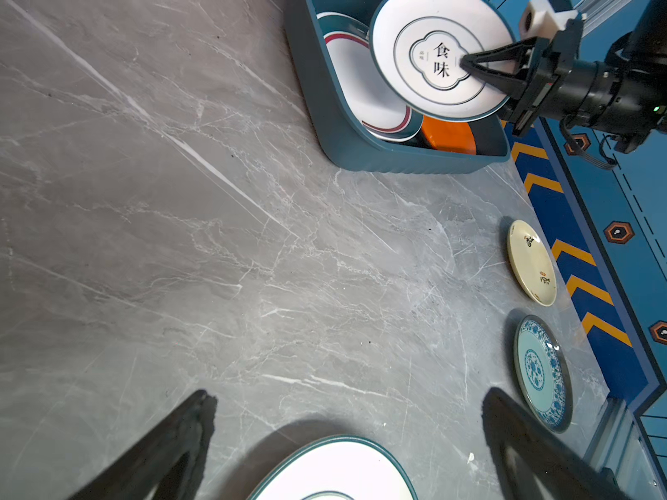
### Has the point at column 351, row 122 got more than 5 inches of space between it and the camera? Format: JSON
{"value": true}

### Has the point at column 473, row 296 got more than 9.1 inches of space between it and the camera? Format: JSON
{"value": true}

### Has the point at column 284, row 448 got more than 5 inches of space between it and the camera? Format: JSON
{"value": true}

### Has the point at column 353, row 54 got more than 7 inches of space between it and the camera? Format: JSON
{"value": true}

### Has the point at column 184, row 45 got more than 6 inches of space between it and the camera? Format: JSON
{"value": true}

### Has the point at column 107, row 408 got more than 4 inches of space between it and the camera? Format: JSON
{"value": true}

